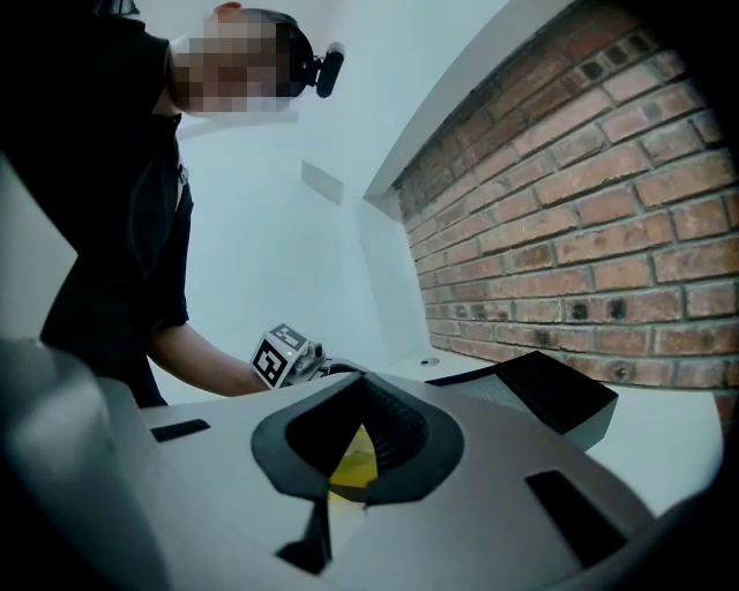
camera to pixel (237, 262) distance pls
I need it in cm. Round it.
63 centimeters

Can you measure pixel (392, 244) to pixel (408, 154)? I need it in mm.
334 millimeters

